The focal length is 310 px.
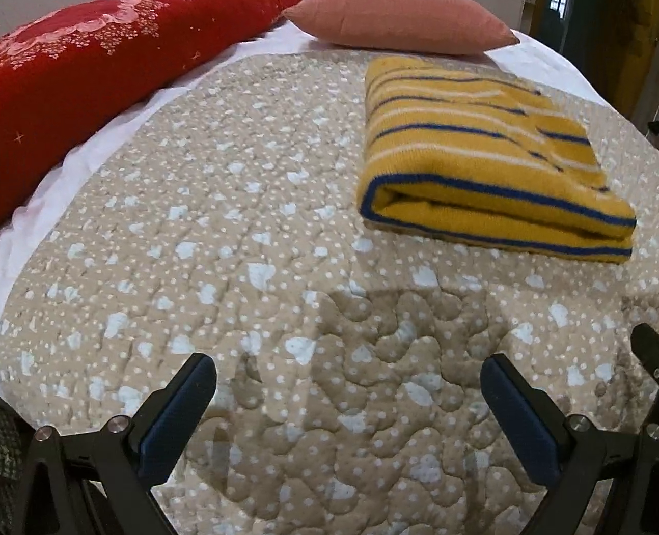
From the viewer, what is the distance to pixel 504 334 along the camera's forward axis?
0.14 metres

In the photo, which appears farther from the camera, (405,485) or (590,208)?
(590,208)

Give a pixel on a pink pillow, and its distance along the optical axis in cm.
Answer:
(397, 16), 40.7 cm

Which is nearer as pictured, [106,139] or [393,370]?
[393,370]

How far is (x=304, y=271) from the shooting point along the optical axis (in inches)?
6.76

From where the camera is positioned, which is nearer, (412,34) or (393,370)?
(393,370)

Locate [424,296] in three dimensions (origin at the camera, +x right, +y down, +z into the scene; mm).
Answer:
(49, 15, 155)

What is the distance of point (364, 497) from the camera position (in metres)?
0.10

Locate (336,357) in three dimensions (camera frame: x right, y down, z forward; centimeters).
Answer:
(0.3, 4.2, 14.2)

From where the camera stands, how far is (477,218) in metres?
0.16

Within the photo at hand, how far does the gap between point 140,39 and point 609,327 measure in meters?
0.63

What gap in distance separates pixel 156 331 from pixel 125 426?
93 mm

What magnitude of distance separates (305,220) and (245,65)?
403 millimetres

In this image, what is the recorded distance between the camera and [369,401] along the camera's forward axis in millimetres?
129

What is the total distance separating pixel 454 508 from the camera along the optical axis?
0.322 ft

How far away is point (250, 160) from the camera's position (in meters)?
0.25

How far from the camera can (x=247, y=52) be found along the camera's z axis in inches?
20.55

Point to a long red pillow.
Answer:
[61, 90]

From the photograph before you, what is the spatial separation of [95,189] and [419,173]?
11.91 inches

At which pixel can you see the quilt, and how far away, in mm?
[229,237], 192 mm

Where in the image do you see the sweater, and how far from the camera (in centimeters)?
(484, 161), 14.5 centimeters
